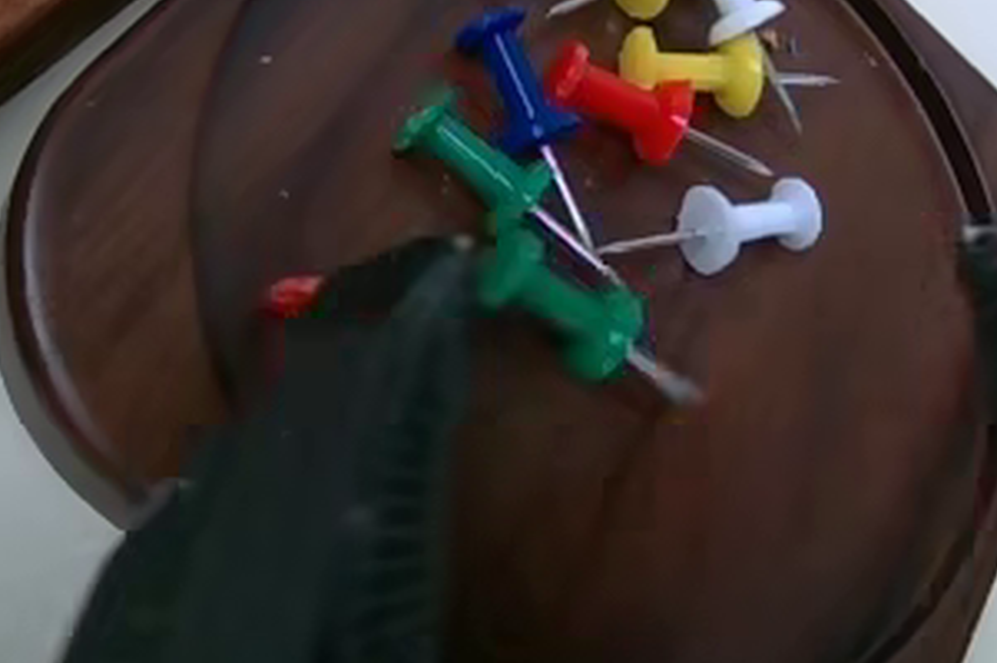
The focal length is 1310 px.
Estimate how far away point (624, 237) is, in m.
0.150
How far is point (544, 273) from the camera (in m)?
0.139
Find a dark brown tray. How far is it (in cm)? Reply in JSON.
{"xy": [717, 604], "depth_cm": 13.6}
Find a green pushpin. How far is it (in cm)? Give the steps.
Position in the image: (597, 323)
Endpoints: (569, 368), (618, 286)
Size in the image = √((618 − 569)² + (368 − 286)²) = 96 px
Actual size ≈ 1.1 cm
Depth = focal length × actual size / size in the image = 1310 × 1.1 / 96 = 15.0 cm
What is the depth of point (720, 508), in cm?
14.2
